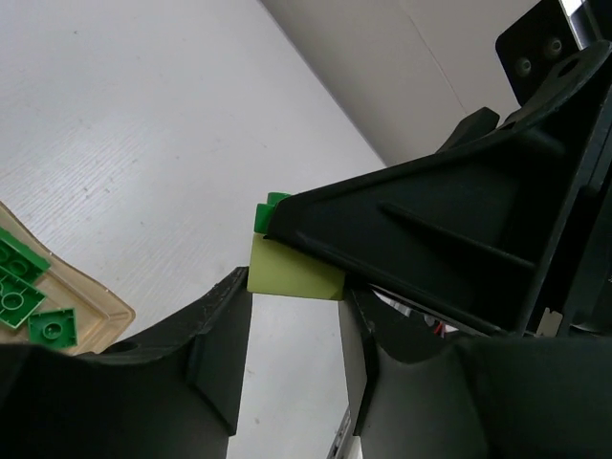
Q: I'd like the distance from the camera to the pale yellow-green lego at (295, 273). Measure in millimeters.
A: 124 mm
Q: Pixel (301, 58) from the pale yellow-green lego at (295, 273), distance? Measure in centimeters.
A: 54.4 cm
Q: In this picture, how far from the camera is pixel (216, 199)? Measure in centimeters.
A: 43.7 cm
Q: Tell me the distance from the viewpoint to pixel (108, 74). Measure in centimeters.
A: 38.5 cm
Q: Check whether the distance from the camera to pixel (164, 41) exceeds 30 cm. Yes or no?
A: yes
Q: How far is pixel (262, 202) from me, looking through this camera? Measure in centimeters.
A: 47.8 cm
